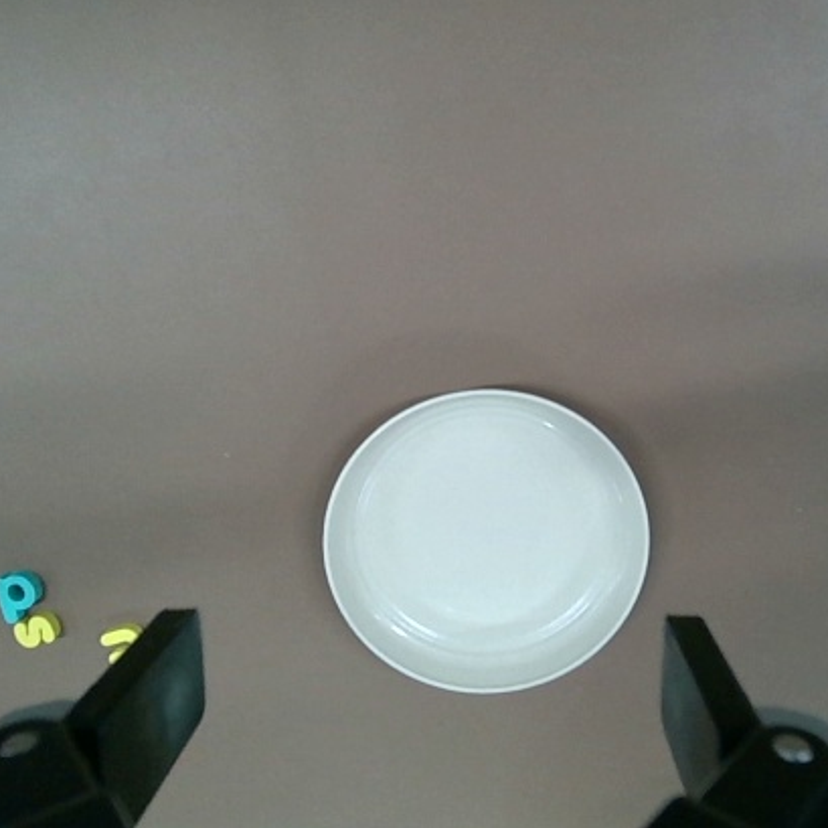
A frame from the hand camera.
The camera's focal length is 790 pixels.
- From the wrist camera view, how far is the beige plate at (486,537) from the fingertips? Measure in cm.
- About 34.1 cm.
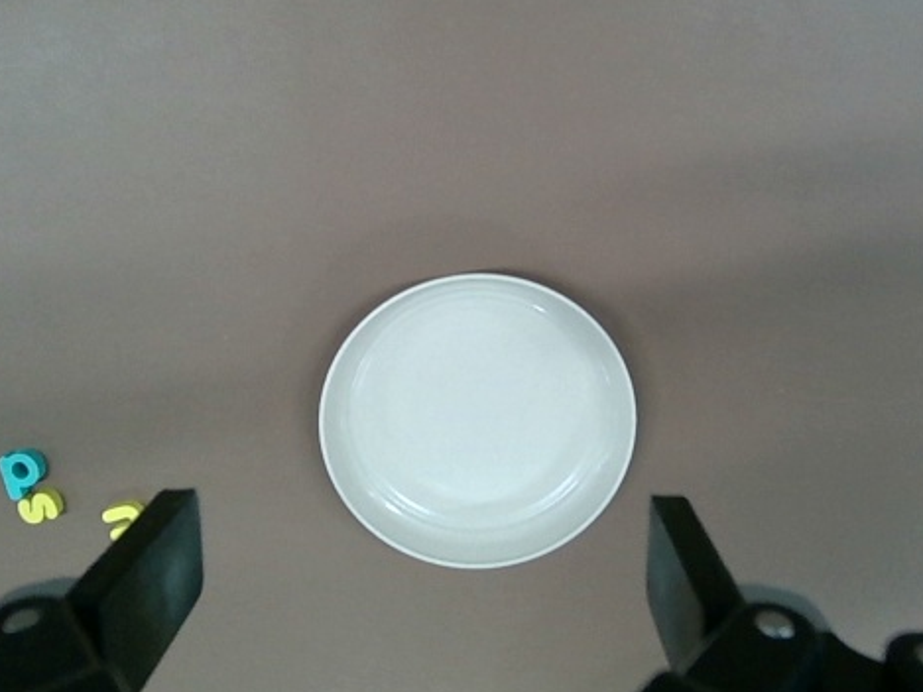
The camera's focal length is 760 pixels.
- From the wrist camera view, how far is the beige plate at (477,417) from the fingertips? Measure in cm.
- About 34.0 cm.
